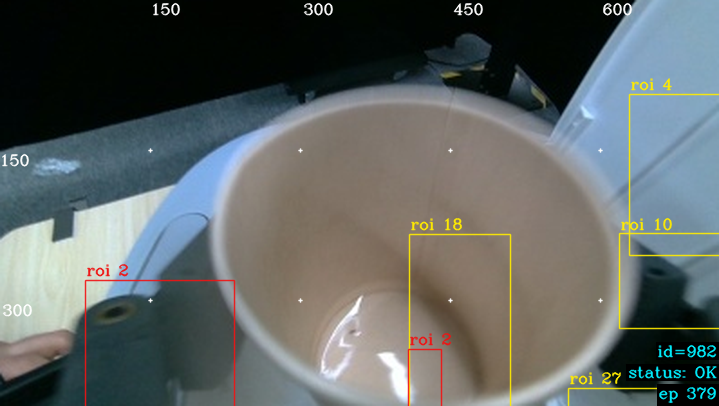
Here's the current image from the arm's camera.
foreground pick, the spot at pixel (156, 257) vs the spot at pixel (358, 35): The spot at pixel (156, 257)
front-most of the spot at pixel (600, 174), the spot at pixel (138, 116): The spot at pixel (600, 174)
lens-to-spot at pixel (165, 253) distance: 0.143 m
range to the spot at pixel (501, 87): 1.599 m
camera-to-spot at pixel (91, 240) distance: 0.444 m
